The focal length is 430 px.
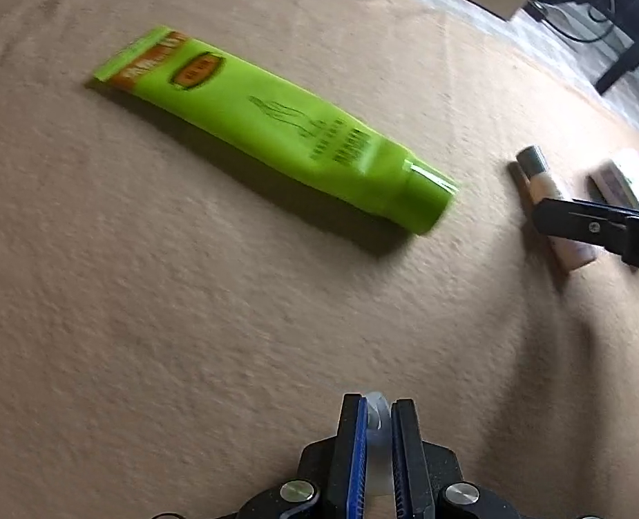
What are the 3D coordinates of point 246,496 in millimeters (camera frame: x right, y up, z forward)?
(-25, -73, 117)

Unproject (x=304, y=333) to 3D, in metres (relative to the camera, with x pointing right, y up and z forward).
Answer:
(-0.005, -0.025, 0.144)

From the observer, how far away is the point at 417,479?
3.13 inches

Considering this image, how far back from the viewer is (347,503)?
0.241 ft

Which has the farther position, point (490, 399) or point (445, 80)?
point (445, 80)

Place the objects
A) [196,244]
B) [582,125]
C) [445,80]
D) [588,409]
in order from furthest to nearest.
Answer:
1. [582,125]
2. [445,80]
3. [588,409]
4. [196,244]

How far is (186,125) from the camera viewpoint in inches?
6.23

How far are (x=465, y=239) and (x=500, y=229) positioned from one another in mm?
25

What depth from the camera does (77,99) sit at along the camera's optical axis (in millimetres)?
147

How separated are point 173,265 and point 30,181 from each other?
6.7cm

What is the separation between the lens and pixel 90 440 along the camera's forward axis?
109 mm

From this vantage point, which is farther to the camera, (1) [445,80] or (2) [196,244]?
(1) [445,80]

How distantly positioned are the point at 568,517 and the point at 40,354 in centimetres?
22.8

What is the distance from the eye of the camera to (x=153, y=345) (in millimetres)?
126

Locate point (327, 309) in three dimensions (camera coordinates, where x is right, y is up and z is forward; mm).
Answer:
(3, -18, 150)

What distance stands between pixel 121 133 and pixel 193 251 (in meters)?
0.058

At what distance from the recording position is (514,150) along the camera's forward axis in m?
0.222

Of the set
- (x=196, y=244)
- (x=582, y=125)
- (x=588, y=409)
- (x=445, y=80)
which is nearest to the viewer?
(x=196, y=244)

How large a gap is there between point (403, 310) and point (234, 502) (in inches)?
3.65

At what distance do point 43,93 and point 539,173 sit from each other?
0.240 metres

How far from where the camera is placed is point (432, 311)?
164 mm

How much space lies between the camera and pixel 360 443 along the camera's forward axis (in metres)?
0.098

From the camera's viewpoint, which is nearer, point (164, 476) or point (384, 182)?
point (164, 476)
